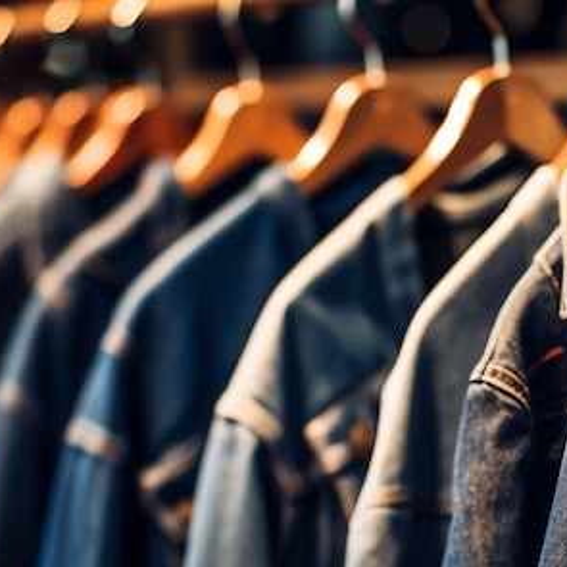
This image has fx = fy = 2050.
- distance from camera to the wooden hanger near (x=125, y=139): 238.0 cm
